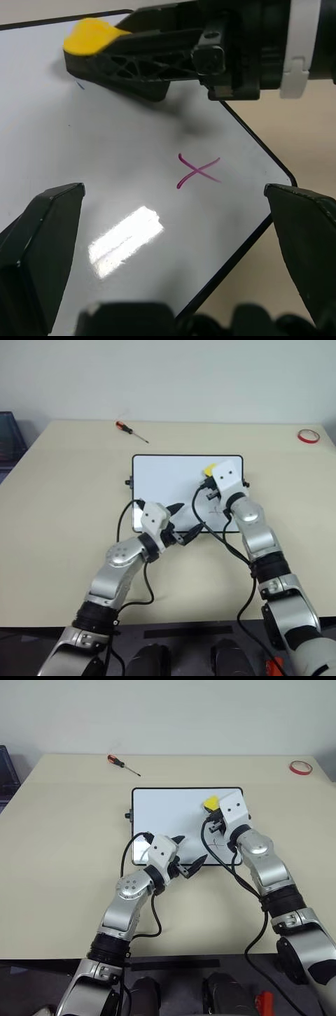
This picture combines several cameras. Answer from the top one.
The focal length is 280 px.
What's the range from the camera to the surface at (115,244)? Answer in a sentence.
I'd estimate 12.3 centimeters.

depth from camera for the red cross at (197,171)
Answer in a sentence.
The red cross at (197,171) sits about 16.5 centimeters away.

Q: distance between the red cross at (197,171) and the surface at (182,20)? Answer in a sentence.
The distance is about 8.5 centimeters.

Depth of the surface at (126,38) from the viewer? Tell me briefly.
About 13.5 centimeters from the camera.

camera to the surface at (88,81) longer than camera to the surface at (29,287)?
Yes

The surface at (182,20) — depth? Answer in a sentence.
The surface at (182,20) sits about 15.1 centimeters away.

For this image, determine the depth of the surface at (47,59). Tell me briefly.
Depth: 16.9 centimeters.

Let me know whether the surface at (115,127) is farther from the camera than 8 centimeters.
Yes

